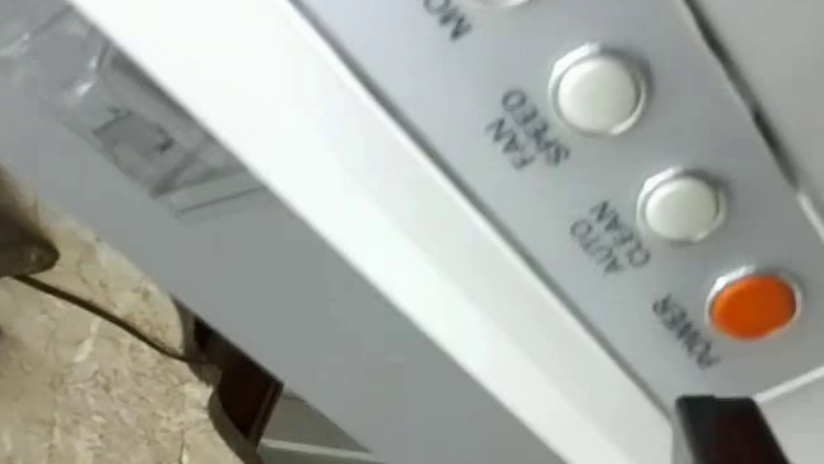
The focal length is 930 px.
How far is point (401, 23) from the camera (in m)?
0.13
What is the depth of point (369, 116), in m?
0.14
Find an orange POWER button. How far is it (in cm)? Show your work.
Location: (752, 307)
Edge pixels: (708, 307), (796, 307)
Apparent size = 796 - 708 = 88 px
Real size ≈ 1.6 cm
Distance = focal length × real size / apparent size = 930 × 1.6 / 88 = 16.9 cm
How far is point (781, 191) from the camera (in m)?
0.15
